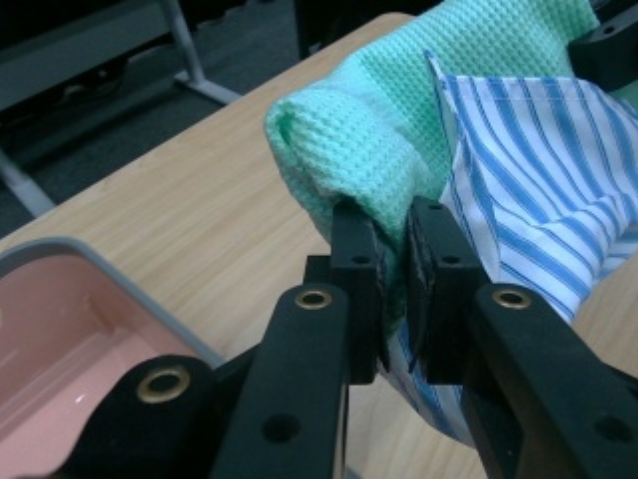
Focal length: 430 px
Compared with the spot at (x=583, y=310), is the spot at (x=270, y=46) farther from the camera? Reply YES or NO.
YES.

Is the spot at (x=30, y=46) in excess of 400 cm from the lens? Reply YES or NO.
NO.

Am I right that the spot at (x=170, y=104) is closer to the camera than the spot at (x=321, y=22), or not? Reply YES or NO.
NO.

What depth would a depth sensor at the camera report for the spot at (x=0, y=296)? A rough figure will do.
Roughly 26 cm from the viewpoint.

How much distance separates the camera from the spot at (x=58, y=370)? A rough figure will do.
That's 30 cm.

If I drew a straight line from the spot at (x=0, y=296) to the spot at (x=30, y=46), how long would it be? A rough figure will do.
They're about 152 cm apart.

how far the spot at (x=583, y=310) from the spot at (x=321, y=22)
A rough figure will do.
Roughly 132 cm.

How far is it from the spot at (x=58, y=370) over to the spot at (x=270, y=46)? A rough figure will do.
It comes to 204 cm.

